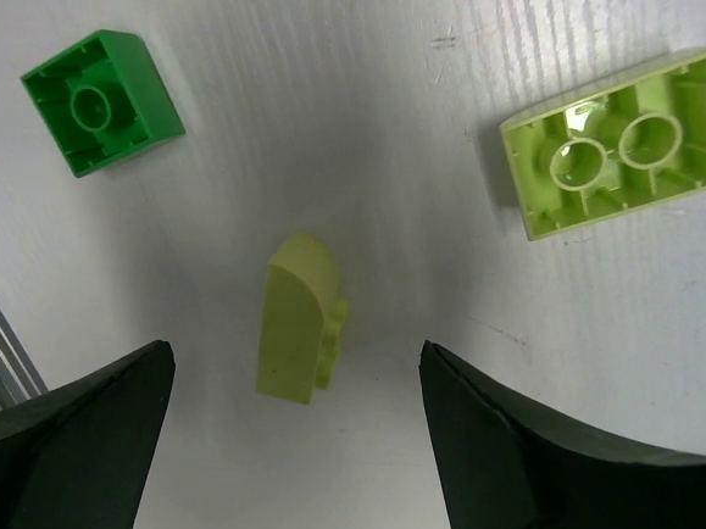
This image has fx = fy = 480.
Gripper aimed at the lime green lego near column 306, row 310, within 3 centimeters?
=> yes
